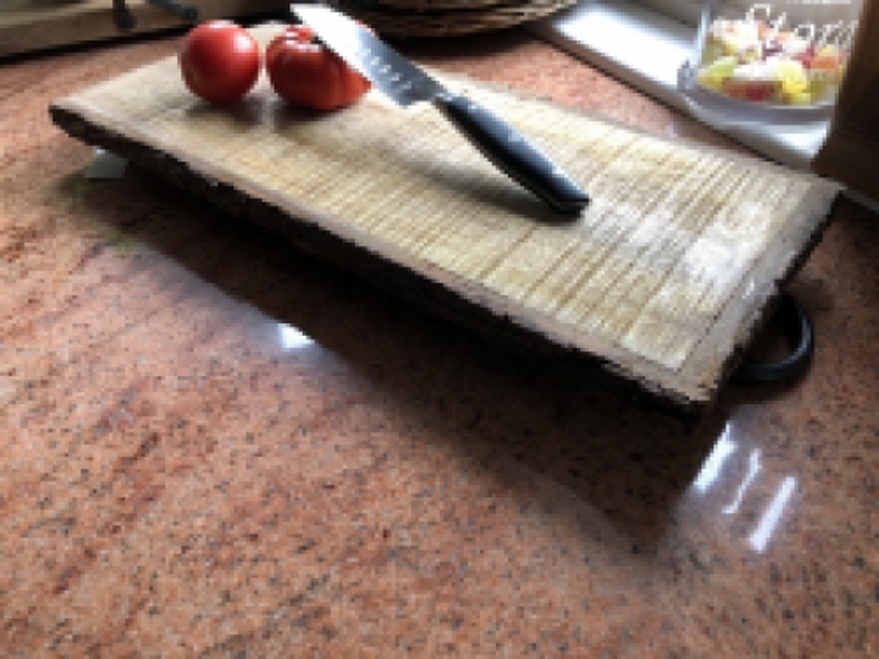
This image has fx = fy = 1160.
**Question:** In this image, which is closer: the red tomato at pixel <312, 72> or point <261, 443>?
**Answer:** point <261, 443>

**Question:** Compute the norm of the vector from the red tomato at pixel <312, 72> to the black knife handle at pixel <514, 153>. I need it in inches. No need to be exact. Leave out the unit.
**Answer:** 7

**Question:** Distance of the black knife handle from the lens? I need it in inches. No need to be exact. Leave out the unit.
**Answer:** 28

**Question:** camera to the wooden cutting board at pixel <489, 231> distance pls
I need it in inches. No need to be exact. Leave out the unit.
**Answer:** 28

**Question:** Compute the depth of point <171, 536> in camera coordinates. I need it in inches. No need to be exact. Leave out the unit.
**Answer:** 24

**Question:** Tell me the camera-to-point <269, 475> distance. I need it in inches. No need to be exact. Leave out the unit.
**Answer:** 25

